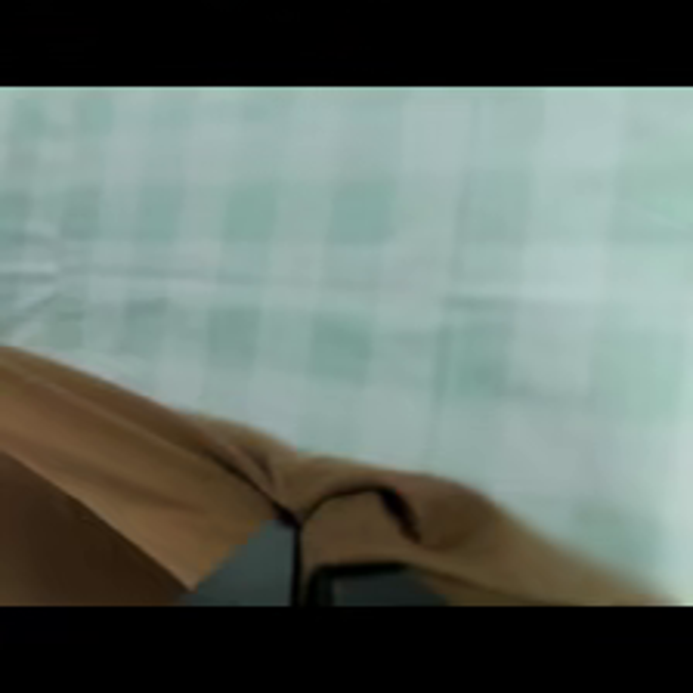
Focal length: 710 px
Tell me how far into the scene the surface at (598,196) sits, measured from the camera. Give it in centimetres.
34.5 cm
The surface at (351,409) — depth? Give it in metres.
0.398 m
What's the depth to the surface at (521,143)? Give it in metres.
0.365 m
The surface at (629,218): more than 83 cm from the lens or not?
no
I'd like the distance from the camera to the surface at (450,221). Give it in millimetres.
382 mm
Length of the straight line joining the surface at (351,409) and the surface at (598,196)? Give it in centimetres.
16.6 cm
